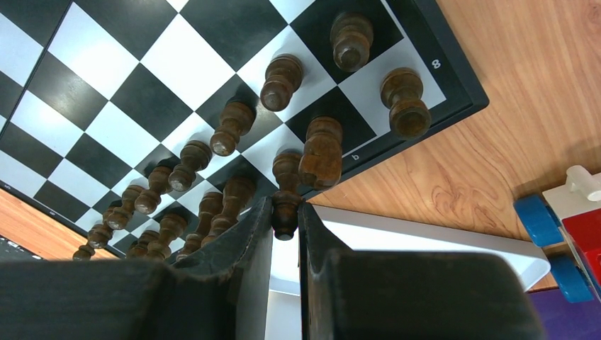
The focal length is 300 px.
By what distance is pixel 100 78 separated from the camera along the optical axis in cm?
14.4

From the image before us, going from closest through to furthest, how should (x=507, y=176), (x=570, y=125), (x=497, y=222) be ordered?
(x=570, y=125)
(x=507, y=176)
(x=497, y=222)

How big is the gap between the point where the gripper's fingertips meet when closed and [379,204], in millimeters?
72

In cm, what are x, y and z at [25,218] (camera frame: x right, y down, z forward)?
(-23.9, 4.4, 26.5)

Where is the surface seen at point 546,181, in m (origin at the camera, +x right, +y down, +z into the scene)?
(0.136, 0.007, 0.164)

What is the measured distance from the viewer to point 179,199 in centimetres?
19.2

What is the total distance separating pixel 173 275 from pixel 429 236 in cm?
18.3

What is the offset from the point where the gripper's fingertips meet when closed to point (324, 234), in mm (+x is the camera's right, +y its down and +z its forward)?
(14, 3, -53)

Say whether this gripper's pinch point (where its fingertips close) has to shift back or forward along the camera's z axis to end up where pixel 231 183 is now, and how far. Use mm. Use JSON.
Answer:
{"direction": "forward", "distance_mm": 19}

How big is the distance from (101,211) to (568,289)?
308mm

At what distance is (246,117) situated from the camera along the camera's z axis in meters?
0.140

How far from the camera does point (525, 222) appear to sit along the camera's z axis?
6.32 inches

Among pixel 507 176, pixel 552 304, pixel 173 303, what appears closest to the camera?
pixel 173 303

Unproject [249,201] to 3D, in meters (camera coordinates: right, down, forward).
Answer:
(-0.028, 0.020, 0.181)

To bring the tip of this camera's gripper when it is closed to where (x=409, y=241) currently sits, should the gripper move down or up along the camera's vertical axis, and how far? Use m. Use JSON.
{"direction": "down", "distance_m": 0.031}

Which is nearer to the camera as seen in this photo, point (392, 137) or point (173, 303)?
point (173, 303)

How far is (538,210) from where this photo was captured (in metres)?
0.157

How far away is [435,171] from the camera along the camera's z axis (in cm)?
17.1

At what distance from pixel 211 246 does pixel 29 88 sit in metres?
0.145

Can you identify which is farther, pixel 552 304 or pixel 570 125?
pixel 552 304

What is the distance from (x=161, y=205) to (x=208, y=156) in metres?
0.062

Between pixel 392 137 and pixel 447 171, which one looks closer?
pixel 392 137

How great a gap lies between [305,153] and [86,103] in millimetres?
118

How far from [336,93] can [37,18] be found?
0.133 meters

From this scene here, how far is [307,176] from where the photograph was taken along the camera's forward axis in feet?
0.393

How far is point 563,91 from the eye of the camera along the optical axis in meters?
0.133

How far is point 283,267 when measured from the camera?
248 millimetres
